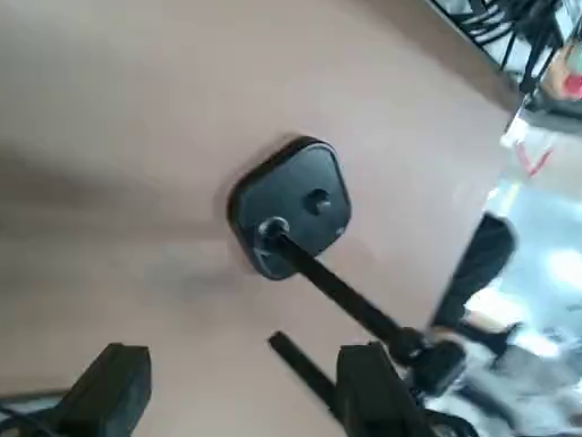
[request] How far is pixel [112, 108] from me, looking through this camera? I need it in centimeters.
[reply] Close to 29.6 cm.
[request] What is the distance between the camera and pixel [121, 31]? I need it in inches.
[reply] Somewhere near 11.1 in.
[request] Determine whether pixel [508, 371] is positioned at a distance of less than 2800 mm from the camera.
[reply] Yep.
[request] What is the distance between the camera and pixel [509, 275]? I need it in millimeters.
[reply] Pixel [509, 275] sits about 3329 mm away.
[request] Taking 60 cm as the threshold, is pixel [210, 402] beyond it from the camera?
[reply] Nope.
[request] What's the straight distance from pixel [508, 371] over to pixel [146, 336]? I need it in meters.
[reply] My estimate is 1.201 m.
